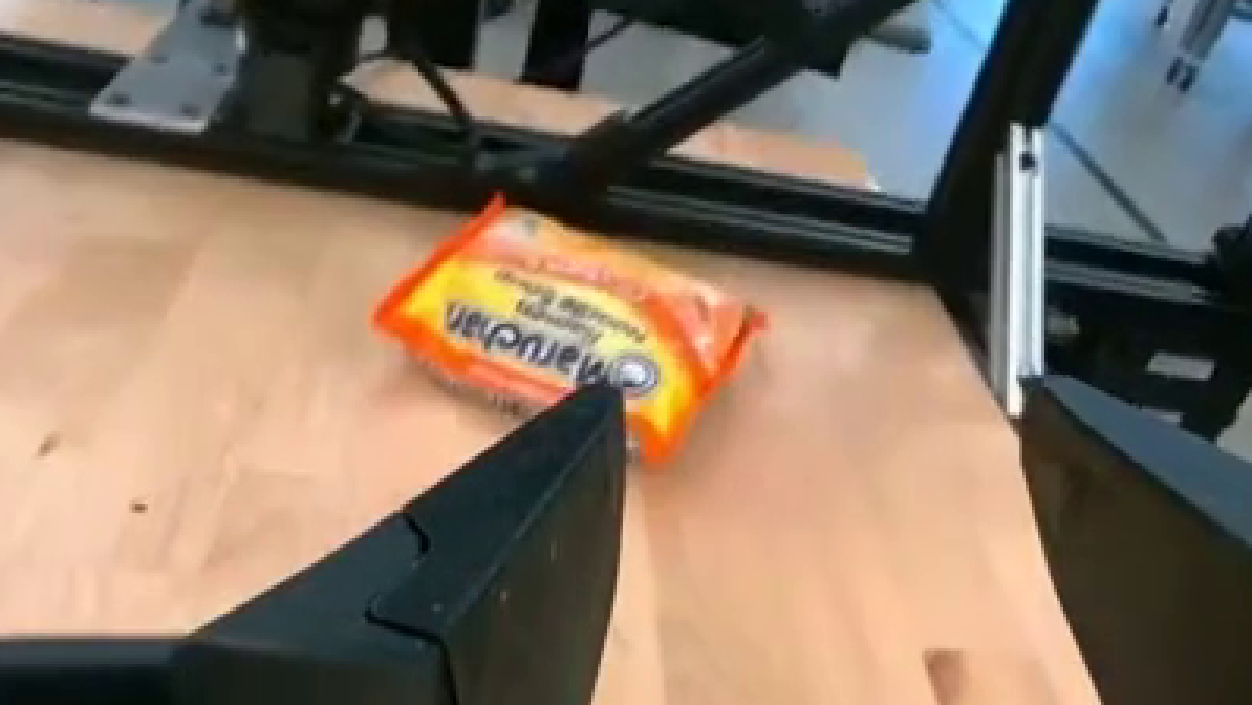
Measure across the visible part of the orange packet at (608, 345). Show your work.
Actual size: about 13.1 cm
Edge pixels: (419, 264), (716, 392)
Size in the image = sqrt((716 - 419)^2 + (392 - 264)^2) = 323 px
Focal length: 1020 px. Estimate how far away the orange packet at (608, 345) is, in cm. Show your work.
Depth = focal length * actual size / size in the image = 1020 * 13.1 / 323 = 41.4 cm
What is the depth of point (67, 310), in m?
0.382
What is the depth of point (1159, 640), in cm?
7.9
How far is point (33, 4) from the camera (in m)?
0.574
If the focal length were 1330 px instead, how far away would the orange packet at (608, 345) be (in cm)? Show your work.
Depth = focal length * actual size / size in the image = 1330 * 13.1 / 323 = 53.9 cm
